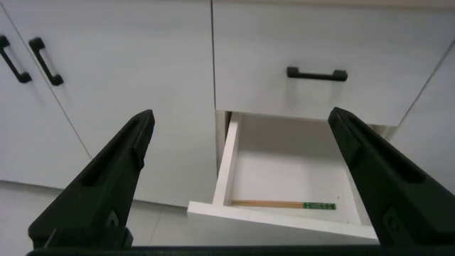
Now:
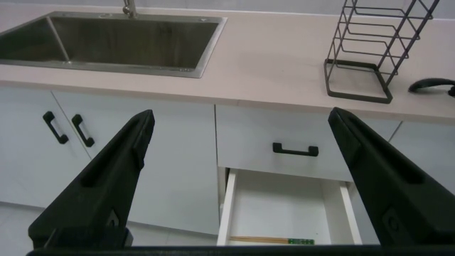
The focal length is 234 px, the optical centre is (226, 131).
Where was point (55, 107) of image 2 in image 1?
[8, 27]
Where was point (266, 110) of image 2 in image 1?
[280, 9]
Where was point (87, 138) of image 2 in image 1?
[53, 74]
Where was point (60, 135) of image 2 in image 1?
[20, 72]
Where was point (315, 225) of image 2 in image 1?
[335, 189]
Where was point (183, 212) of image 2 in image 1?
[175, 182]
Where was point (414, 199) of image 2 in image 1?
on the gripper
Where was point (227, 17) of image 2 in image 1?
out of view
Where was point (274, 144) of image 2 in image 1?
[289, 70]
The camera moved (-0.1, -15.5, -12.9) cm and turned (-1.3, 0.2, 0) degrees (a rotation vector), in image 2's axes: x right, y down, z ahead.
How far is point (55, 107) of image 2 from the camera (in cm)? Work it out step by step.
In image 1: (8, 27)
Lens distortion: small
Without the rotation = (8, 27) rotated by (1.3, -0.2, 0) degrees = (4, 20)
Disparity in y = 20 − 107 = -87 px
Pixels from centre = 20 − 131 = -111 px
Depth = (focal length × move down − pixels from centre × move ahead) / disparity = (234 × (-15.5) − (-111) × (-12.9)) / (-87) = (-3627 − 1431.9) / (-87) = -5058.9 / (-87) = 58.1 cm
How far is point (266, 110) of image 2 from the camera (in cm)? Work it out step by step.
In image 1: (280, 9)
Lens distortion: small
Without the rotation = (280, 9) rotated by (1.3, -0.2, 0) degrees = (280, 2)
Disparity in y = 2 − 110 = -108 px
Pixels from centre = 2 − 131 = -129 px
Depth = (focal length × move down − pixels from centre × move ahead) / disparity = (234 × (-15.5) − (-129) × (-12.9)) / (-108) = (-3627 − 1664.1) / (-108) = -5291.1 / (-108) = 49.0 cm
